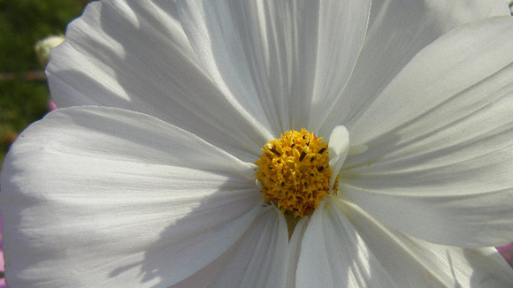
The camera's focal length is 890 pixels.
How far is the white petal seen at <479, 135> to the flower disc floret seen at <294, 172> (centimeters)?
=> About 3.0 cm
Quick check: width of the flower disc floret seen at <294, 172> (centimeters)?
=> About 1.2 cm
